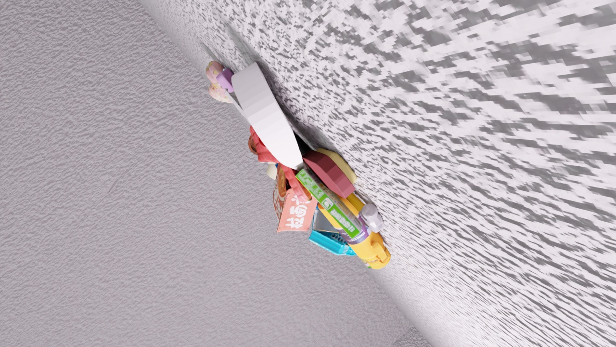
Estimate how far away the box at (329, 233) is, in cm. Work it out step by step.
Edge pixels: (316, 209), (355, 255)
Physical size across the line of sight ≈ 16.1 cm
Apparent size = sqrt((355 - 316)^2 + (255 - 209)^2) = 60 px
Focal length ≈ 440 px
Distance = focal length * physical size / apparent size = 440 * 16.1 / 60 = 118.1 cm
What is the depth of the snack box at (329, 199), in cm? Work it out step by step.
Edge pixels: (301, 169), (359, 234)
Physical size across the line of sight ≈ 18.2 cm
Apparent size = sqrt((359 - 301)^2 + (234 - 169)^2) = 87 px
Distance = focal length * physical size / apparent size = 440 * 18.2 / 87 = 92.0 cm
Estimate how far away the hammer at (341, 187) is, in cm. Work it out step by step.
Edge pixels: (294, 133), (379, 230)
Physical size across the line of sight ≈ 28.2 cm
Apparent size = sqrt((379 - 294)^2 + (230 - 133)^2) = 129 px
Distance = focal length * physical size / apparent size = 440 * 28.2 / 129 = 96.2 cm
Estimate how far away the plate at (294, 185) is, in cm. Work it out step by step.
Edge pixels: (277, 163), (300, 203)
Physical size across the line of sight ≈ 14.5 cm
Apparent size = sqrt((300 - 277)^2 + (203 - 163)^2) = 46 px
Distance = focal length * physical size / apparent size = 440 * 14.5 / 46 = 138.7 cm
